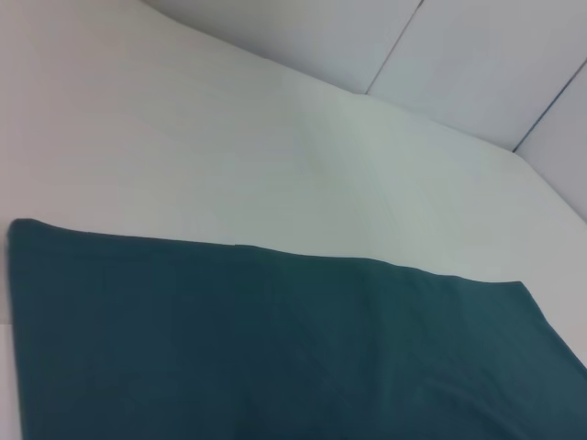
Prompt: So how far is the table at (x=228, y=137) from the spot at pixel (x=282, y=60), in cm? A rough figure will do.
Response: The estimated distance from the spot at pixel (x=282, y=60) to the table at (x=228, y=137) is 31 centimeters.

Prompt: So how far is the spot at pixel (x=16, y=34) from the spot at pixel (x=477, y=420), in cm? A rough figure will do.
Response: The estimated distance from the spot at pixel (x=477, y=420) to the spot at pixel (x=16, y=34) is 53 centimeters.

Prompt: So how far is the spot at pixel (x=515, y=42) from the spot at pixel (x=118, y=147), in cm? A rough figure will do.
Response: The estimated distance from the spot at pixel (x=118, y=147) to the spot at pixel (x=515, y=42) is 74 centimeters.

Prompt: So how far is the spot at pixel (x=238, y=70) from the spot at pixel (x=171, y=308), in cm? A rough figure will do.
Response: The estimated distance from the spot at pixel (x=171, y=308) to the spot at pixel (x=238, y=70) is 46 centimeters.

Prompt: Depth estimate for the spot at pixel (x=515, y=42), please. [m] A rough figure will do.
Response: The camera is separated from the spot at pixel (x=515, y=42) by 0.94 meters.

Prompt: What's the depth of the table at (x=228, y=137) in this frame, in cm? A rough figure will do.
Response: The depth of the table at (x=228, y=137) is 58 centimeters.

